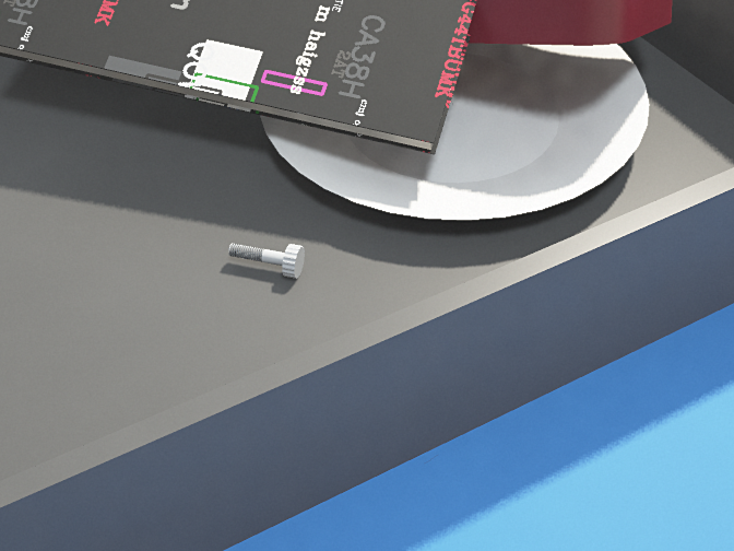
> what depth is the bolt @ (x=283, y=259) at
43.2 cm
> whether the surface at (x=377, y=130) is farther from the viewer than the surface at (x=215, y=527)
Yes
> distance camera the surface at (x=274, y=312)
42.7 cm
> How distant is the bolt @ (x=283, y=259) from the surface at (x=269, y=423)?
12.6 cm
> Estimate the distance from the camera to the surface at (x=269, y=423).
31.8 cm
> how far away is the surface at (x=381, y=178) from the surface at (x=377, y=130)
3.6 cm
